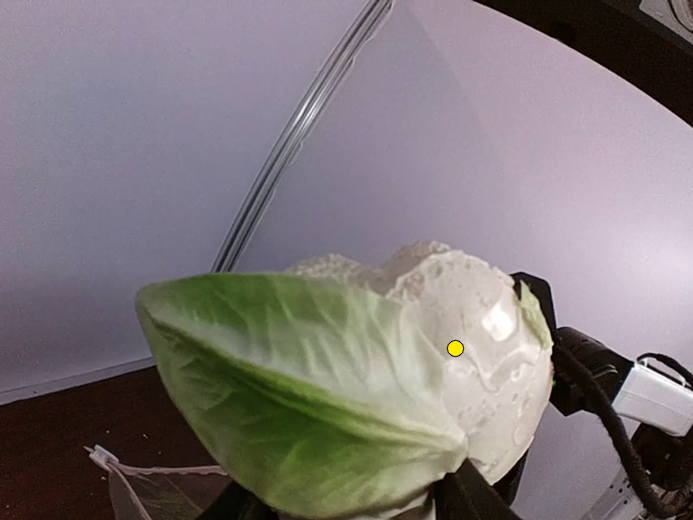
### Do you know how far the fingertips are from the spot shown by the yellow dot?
42 mm

